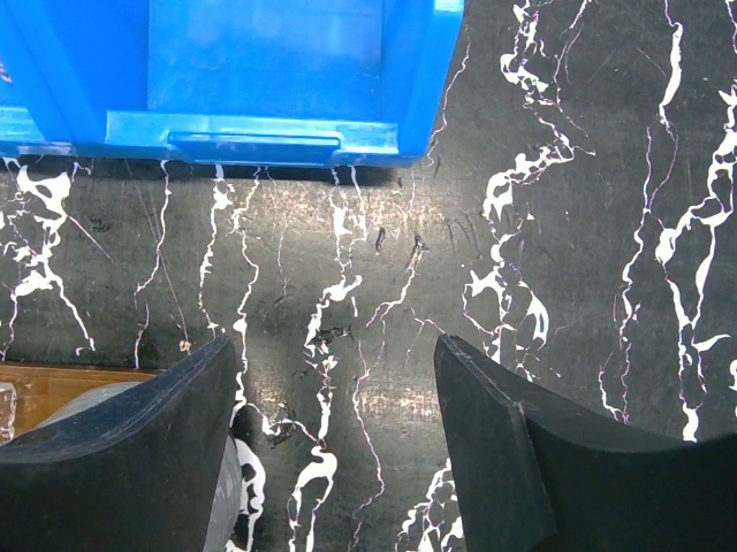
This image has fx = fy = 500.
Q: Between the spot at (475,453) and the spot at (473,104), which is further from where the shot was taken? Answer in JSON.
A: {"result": "spot at (473,104)"}
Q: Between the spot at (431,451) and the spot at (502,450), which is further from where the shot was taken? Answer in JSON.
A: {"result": "spot at (431,451)"}
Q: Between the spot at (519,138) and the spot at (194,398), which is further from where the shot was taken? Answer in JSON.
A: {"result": "spot at (519,138)"}
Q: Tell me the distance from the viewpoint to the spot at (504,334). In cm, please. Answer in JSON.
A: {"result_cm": 29.1}
